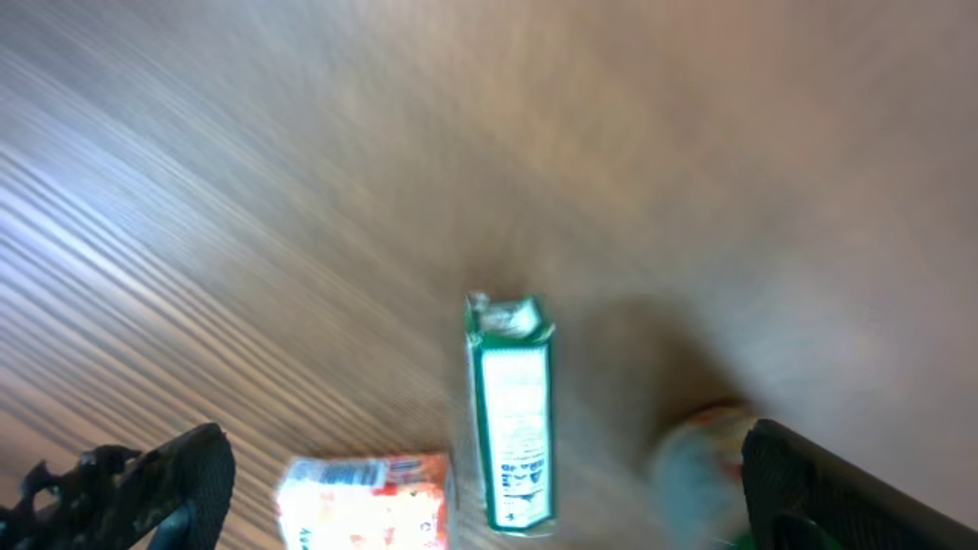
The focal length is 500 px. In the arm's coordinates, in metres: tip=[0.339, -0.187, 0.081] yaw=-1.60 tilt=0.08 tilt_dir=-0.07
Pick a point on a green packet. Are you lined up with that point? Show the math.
Green packet: pixel (508, 326)
Spot straight below the gripper: (489, 277)
Gap right in the picture ≈ 0.006 m
Gap up in the picture ≈ -0.007 m
Picture right, in the arm's axes = (cos(yaw), sin(yaw)) = (cos(-1.60), sin(-1.60)) = (-0.029, -1.000)
Picture up, in the arm's axes = (-sin(yaw), cos(yaw)) = (1.000, -0.029)
Move = gap right × picture right + gap up × picture up = 0.006 × (-0.029, -1.000) + (-0.007) × (1.000, -0.029) = (-0.007, -0.006) m
Goal = tip + move = (0.339, -0.187) + (-0.007, -0.006) = (0.332, -0.193) m
Distance to move = √((-0.007)² + (-0.006)²) = 0.009 m
Lined up (within 0.02 m)? 0.009 < 0.02, so yes
